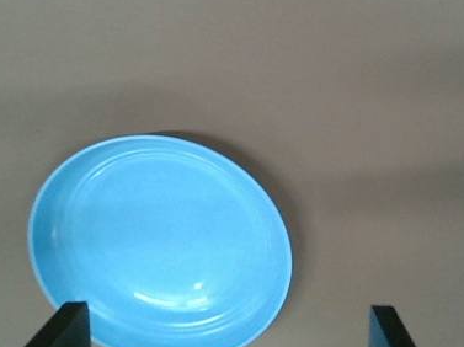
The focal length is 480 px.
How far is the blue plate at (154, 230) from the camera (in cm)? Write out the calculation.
Physical span ≈ 19.7 cm
Edge pixels: (62, 163), (260, 333)
Span in the image = √((260 − 62)² + (333 − 163)²) = 261 px
Distance = focal length × physical span ÷ span in the image = 480 × 19.7 ÷ 261 = 36.2 cm
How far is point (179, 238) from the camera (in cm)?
37.2
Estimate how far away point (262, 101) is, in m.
0.336
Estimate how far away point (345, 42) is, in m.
0.318
